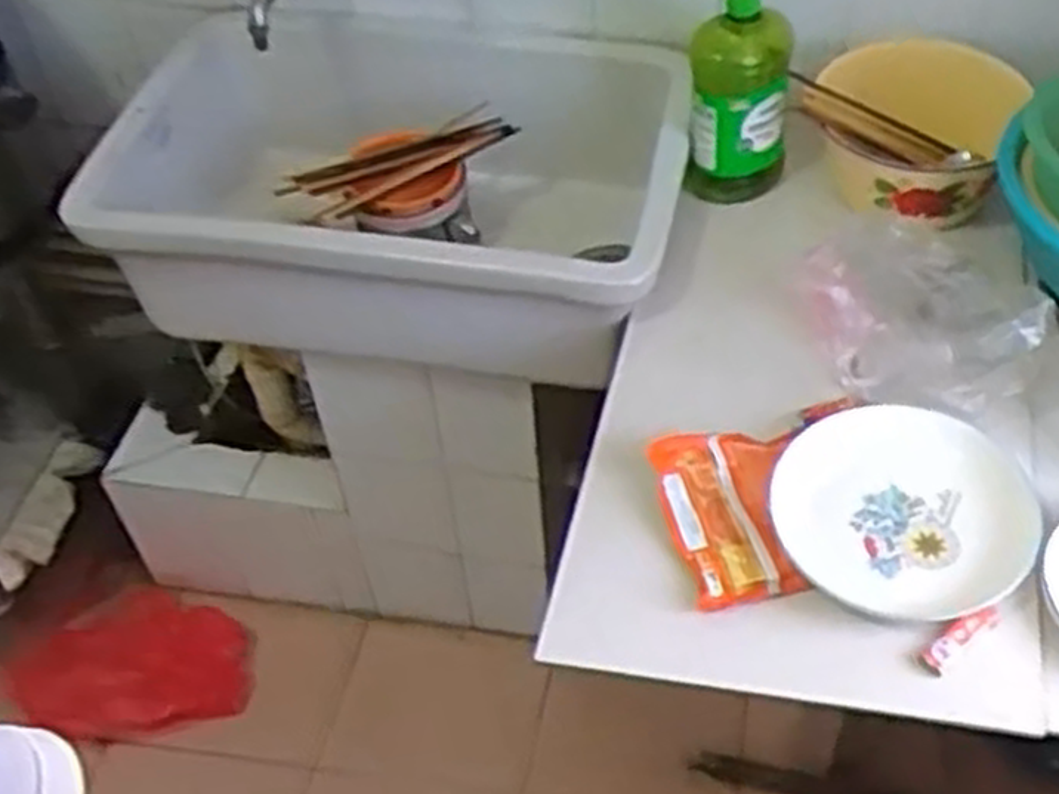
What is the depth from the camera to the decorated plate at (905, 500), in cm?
99.0
